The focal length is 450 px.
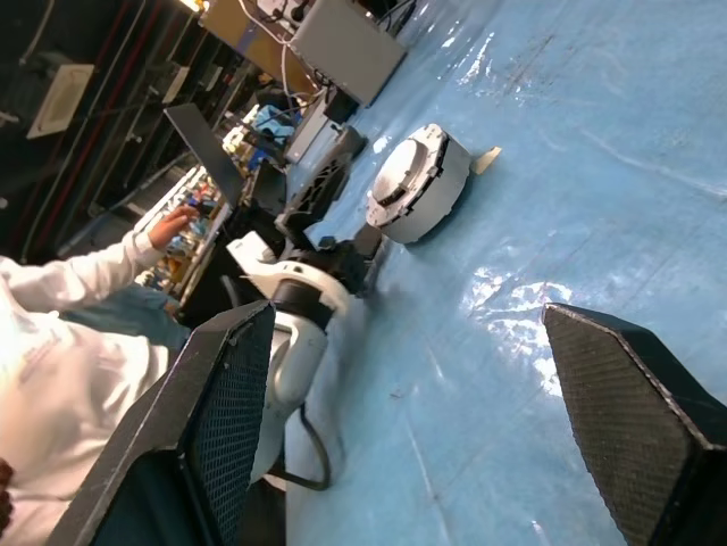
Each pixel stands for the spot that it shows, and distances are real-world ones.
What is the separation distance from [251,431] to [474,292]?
0.624 feet

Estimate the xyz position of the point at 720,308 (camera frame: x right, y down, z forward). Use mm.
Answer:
(116, 11, 141)

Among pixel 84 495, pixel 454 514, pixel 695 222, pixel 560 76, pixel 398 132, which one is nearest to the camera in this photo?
pixel 84 495

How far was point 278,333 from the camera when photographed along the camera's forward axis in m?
0.289

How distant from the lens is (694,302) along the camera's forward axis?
149 millimetres

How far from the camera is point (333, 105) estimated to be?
0.845m

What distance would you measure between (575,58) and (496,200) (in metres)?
0.111

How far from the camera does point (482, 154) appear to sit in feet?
1.089

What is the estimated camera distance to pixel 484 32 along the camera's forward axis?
0.461 meters

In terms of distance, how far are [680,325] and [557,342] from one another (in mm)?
83

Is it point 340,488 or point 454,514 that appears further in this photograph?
point 340,488

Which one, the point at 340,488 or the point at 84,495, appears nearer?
the point at 84,495

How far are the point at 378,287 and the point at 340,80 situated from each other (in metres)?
0.532

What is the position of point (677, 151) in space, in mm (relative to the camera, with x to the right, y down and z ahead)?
(135, -52, 187)

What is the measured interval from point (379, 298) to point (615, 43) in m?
0.224

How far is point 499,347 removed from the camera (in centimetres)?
21.5

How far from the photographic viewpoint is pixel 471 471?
0.621ft

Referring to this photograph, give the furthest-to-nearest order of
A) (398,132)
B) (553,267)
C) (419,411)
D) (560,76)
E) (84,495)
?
(398,132)
(560,76)
(419,411)
(553,267)
(84,495)

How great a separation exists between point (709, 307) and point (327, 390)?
252 mm

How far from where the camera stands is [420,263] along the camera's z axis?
1.059 feet

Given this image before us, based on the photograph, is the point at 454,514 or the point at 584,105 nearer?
the point at 454,514

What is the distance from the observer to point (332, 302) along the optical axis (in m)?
0.304

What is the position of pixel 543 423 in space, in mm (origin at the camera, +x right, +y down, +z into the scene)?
(73, 57, 173)
